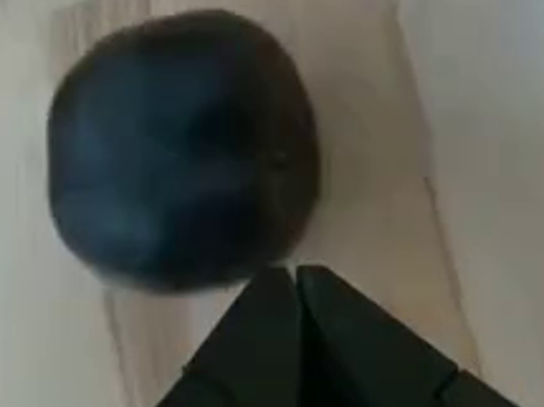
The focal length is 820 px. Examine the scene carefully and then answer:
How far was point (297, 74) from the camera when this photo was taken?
177 millimetres

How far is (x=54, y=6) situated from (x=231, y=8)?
4.8 cm

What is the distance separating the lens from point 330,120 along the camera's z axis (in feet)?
0.611

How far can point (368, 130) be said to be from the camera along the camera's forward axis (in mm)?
184

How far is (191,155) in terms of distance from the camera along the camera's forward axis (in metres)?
0.144

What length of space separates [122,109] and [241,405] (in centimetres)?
8.7

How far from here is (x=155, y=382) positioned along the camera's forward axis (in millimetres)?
203

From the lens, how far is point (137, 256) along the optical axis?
0.149 metres

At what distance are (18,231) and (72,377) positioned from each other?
0.131 feet

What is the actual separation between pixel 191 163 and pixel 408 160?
5.9 centimetres

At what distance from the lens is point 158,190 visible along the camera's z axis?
14.4 centimetres

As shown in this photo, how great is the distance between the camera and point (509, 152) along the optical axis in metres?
0.177

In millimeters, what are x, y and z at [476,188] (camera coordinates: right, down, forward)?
(44, -3, 179)

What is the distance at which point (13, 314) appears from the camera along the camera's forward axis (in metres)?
0.212

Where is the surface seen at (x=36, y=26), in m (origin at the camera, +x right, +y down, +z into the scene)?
(-0.061, -0.045, 0.205)

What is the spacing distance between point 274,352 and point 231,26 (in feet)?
0.299

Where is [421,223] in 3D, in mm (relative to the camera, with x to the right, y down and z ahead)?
(32, 4, 183)

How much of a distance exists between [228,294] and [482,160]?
0.215 feet
